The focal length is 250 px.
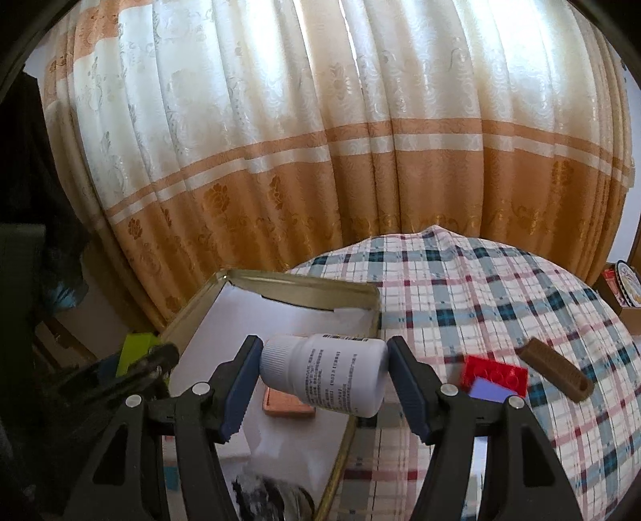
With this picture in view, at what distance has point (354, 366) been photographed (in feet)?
0.296

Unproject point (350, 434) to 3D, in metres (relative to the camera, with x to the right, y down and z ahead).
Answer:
(0.018, 0.103, 0.136)

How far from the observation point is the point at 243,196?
619 mm

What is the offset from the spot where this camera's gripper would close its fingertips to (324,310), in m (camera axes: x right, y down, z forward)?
(0.000, 0.001, 0.141)

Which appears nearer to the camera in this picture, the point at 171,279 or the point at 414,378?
the point at 414,378

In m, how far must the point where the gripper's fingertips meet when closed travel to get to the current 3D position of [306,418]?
0.093

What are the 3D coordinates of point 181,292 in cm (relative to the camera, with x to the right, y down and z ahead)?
(-55.0, 6.4, 84.6)

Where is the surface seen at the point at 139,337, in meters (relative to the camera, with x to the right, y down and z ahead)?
(-0.135, 0.045, 0.140)

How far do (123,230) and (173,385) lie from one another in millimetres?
783

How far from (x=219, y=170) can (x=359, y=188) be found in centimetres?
36.2

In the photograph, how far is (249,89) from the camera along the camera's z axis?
385 mm

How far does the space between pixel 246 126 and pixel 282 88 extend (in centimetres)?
12.2

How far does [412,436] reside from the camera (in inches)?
6.09

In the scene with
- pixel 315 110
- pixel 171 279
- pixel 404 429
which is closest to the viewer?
pixel 404 429

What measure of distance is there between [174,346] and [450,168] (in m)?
0.521

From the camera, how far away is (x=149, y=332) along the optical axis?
3.481ft

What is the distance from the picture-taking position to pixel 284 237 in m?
0.583

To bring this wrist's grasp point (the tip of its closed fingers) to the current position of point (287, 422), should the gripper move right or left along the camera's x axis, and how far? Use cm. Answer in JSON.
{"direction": "left", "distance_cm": 3.0}

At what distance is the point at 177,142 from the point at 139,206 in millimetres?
337

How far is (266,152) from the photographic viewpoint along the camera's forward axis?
1.550ft

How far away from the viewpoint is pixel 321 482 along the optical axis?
132mm

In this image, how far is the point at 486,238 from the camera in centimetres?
49.7

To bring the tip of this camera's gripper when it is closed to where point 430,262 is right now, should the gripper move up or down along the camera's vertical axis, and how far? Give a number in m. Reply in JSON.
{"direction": "up", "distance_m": 0.055}

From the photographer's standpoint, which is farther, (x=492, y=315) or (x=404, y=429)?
(x=492, y=315)

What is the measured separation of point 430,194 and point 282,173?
0.330 metres

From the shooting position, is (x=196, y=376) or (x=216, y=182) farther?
(x=216, y=182)

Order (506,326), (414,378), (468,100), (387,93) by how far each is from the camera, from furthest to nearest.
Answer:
(387,93) > (468,100) > (506,326) > (414,378)
